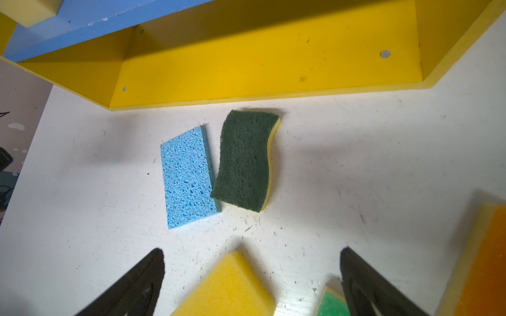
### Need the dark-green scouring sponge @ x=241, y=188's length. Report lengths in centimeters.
10.9cm

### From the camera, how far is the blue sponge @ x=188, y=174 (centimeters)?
24.4cm

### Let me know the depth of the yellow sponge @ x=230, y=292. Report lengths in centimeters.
17.8cm

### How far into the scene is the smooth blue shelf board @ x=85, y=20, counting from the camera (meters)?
0.171m

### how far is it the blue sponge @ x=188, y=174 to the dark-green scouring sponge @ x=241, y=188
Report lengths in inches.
3.4in

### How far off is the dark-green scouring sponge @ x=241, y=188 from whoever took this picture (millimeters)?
205mm

